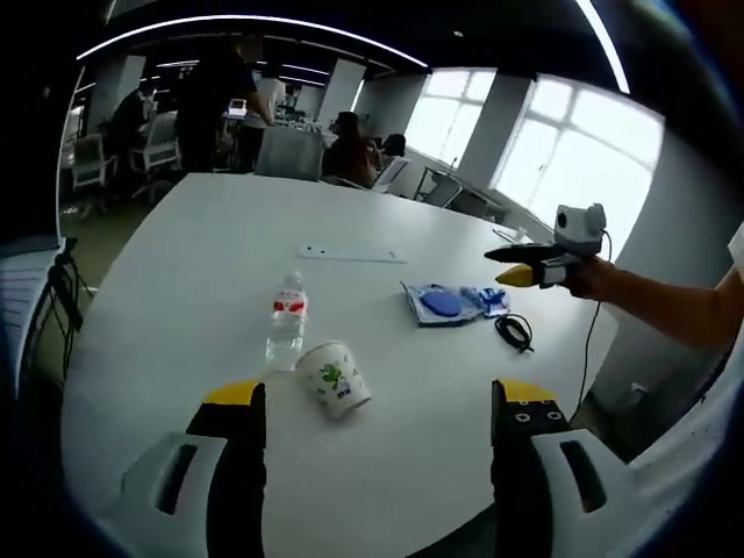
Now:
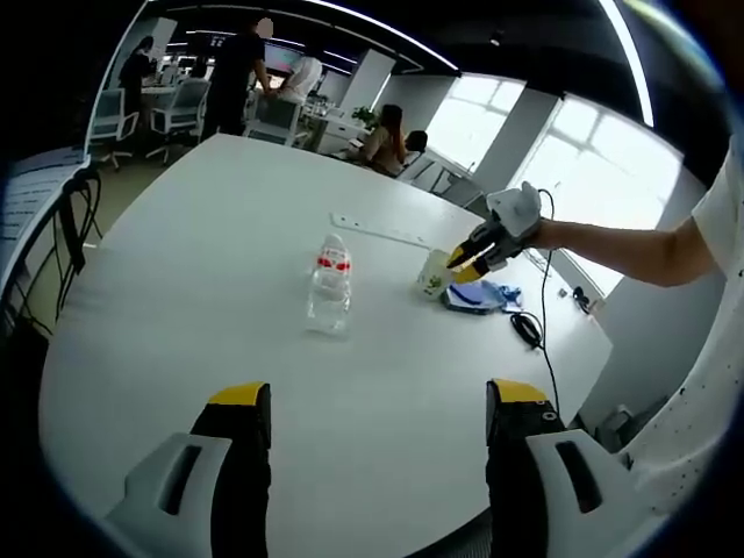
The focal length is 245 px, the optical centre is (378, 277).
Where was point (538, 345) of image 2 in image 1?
[527, 347]
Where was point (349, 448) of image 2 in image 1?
[311, 476]
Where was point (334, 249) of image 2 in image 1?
[290, 289]
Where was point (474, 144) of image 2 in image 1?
[454, 139]
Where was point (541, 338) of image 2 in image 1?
[529, 340]
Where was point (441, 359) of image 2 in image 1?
[408, 383]
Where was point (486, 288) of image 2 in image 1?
[464, 296]
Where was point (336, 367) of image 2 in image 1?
[298, 403]
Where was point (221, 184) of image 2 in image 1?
[191, 230]
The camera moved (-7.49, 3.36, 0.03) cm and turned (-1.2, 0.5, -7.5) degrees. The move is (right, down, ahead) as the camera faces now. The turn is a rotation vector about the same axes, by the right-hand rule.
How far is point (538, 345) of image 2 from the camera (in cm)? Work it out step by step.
In image 1: (527, 347)
Lens distortion: too large to triangulate
Depth by eye: about 52.8 cm
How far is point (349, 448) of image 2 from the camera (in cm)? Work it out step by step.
In image 1: (311, 476)
Lens distortion: too large to triangulate
Depth by eye: about 20.1 cm
